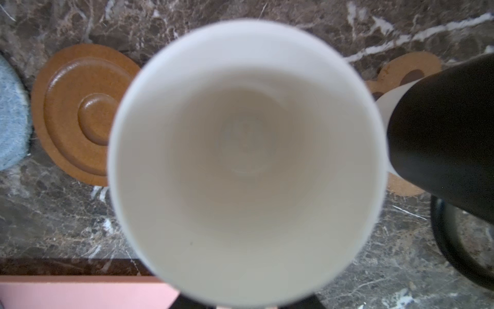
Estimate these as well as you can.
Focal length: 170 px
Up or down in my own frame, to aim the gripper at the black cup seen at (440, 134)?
You'd move up.
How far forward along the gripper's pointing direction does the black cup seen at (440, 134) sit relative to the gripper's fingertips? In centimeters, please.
It's 1.8 cm.
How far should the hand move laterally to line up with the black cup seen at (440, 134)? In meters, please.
0.097 m right.
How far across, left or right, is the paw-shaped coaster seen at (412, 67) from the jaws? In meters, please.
I'd say 0.140 m right.
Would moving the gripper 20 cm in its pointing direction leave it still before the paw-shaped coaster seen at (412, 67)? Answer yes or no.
no
